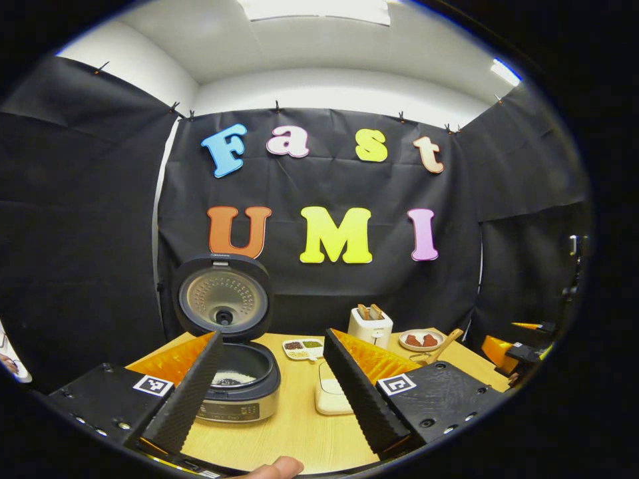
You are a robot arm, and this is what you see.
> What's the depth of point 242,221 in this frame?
The range from the camera to point 242,221 is 92 cm.
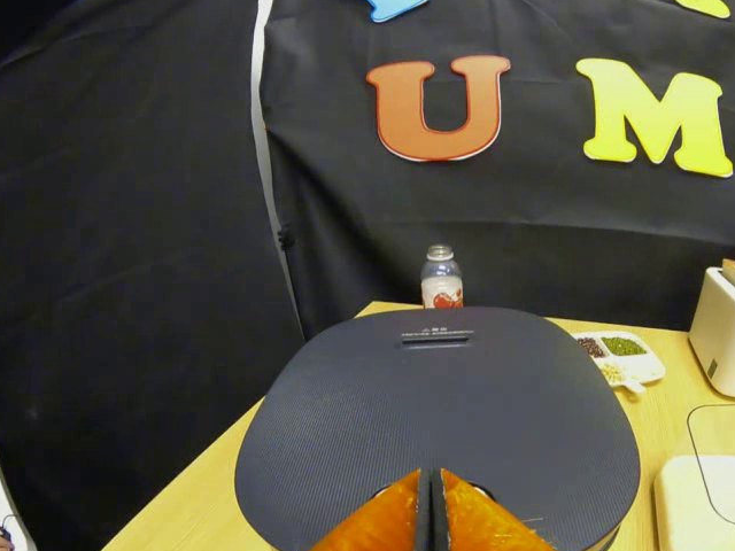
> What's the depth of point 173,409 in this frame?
The range from the camera to point 173,409 is 73 cm.
